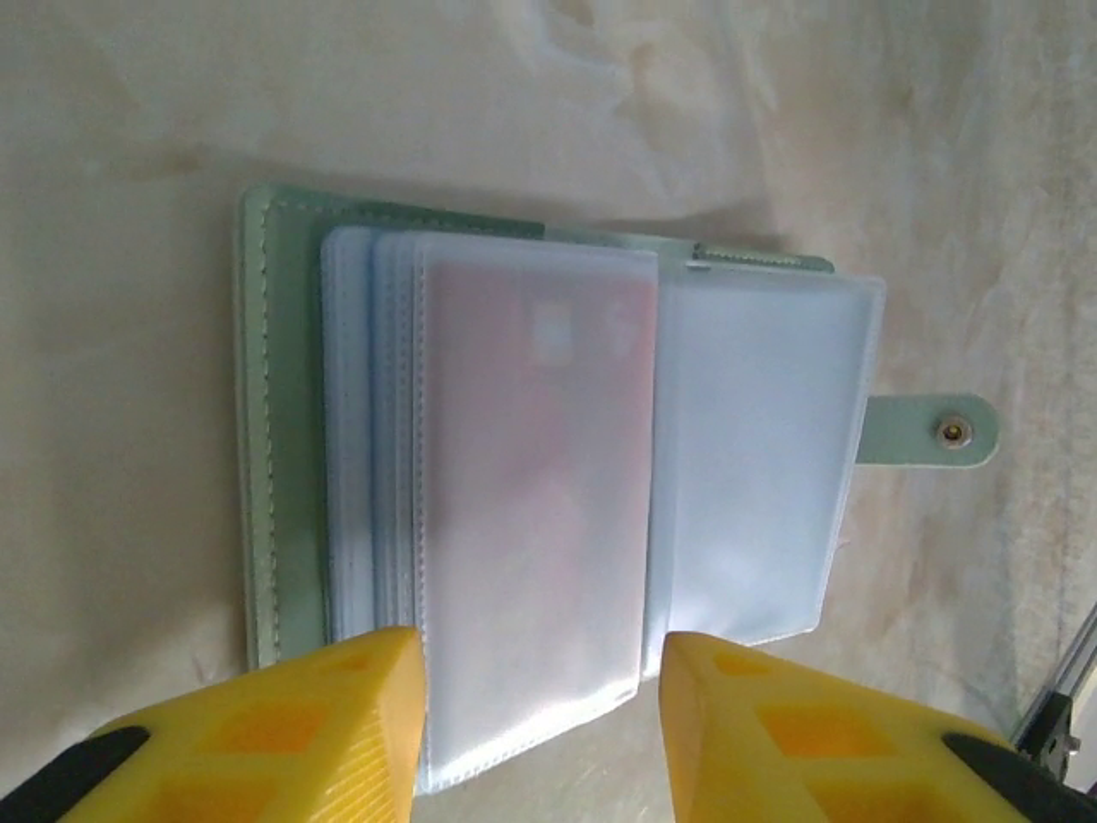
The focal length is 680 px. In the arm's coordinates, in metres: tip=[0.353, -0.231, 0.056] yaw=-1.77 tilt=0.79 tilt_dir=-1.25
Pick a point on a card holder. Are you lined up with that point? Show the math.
Card holder: at (275, 463)
Spot straight below the gripper: (440, 609)
Error right in the image ≈ -0.025 m
Error up in the image ≈ 0.026 m
Image right, in the arm's axes = (cos(yaw), sin(yaw)) = (cos(-1.77), sin(-1.77)) = (-0.198, -0.980)
Image up, in the arm's axes = (-sin(yaw), cos(yaw)) = (0.980, -0.198)
Move = error right × image right + error up × image up = -0.025 × (-0.198, -0.980) + 0.026 × (0.980, -0.198) = (0.030, 0.019) m
Goal = tip + move = (0.353, -0.231) + (0.030, 0.019) = (0.383, -0.212) m
Length of the move = √(0.030² + 0.019²) = 0.036 m
Lined up (within 0.02 m)? 0.036 ≥ 0.02, so no
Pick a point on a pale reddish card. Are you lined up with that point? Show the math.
Pale reddish card: at (532, 498)
Spot straight below the gripper: (440, 609)
Error right in the image ≈ 0.018 m
Error up in the image ≈ 0.016 m
Image right, in the arm's axes = (cos(yaw), sin(yaw)) = (cos(-1.77), sin(-1.77)) = (-0.198, -0.980)
Image up, in the arm's axes = (-sin(yaw), cos(yaw)) = (0.980, -0.198)
Move = error right × image right + error up × image up = 0.018 × (-0.198, -0.980) + 0.016 × (0.980, -0.198) = (0.012, -0.021) m
Goal = tip + move = (0.353, -0.231) + (0.012, -0.021) = (0.365, -0.252) m
Length of the move = √(0.012² + (-0.021)²) = 0.024 m
Lined up (within 0.02 m)? 0.024 ≥ 0.02, so no
